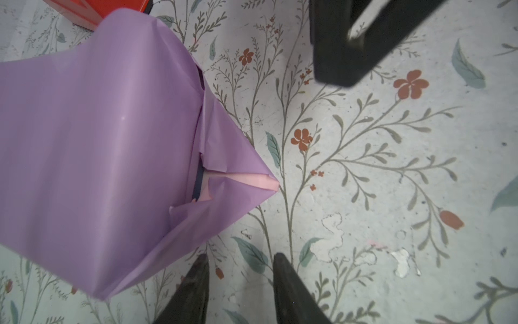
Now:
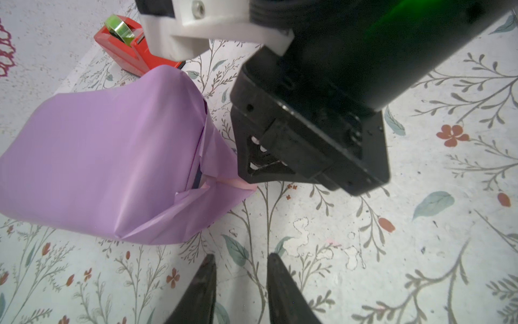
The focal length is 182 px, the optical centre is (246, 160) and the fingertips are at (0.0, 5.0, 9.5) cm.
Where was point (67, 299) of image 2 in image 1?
[76, 307]
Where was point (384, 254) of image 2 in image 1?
[447, 257]
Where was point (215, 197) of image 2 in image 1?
[225, 200]
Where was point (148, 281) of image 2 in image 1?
[156, 290]
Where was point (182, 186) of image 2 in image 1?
[179, 195]
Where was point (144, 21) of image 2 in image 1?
out of view
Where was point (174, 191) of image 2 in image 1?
[167, 206]
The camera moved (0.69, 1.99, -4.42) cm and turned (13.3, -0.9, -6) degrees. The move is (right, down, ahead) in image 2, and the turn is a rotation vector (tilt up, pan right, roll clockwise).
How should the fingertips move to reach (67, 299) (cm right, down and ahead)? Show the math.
In image 1: (76, 307)
Lens distortion: small
Without the rotation = (76, 307) rotated by (-13.3, 0.9, 6) degrees = (20, 365)
Disparity in y = 365 - 299 = 66 px
Pixels from centre = 365 - 160 = 205 px
Depth = (focal length · move down - pixels from centre · move ahead) / disparity = (182 · 1.99 - 205 · (-4.42)) / 66 = (362.18 - (-906.1)) / 66 = 1268.28 / 66 = 19.2 cm
Right of the camera ≈ -18.9 cm
Down from the camera ≈ 13.9 cm
From the fingertips = (right, down, depth) - fingertips = (-18.9, 13.9, 19.2) - (0.0, 5.0, 9.5) = (-18.9, 8.9, 9.7) cm
Would closing now pinch that exact spot? no
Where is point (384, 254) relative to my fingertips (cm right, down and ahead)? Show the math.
In image 1: (447, 257)
Lens distortion: small
Without the rotation = (447, 257) rotated by (-13.3, 0.9, 6) degrees = (478, 350)
Disparity in y = 350 - 254 = 96 px
Pixels from centre = 350 - 160 = 190 px
Depth = (focal length · move down - pixels from centre · move ahead) / disparity = (182 · 1.99 - 190 · (-4.42)) / 96 = (362.18 - (-839.8)) / 96 = 1201.98 / 96 = 12.5 cm
Right of the camera ≈ 9.5 cm
Down from the camera ≈ 6.1 cm
From the fingertips = (right, down, depth) - fingertips = (9.5, 6.1, 12.5) - (0.0, 5.0, 9.5) = (9.5, 1.1, 3.0) cm
Would closing now pinch that exact spot? no
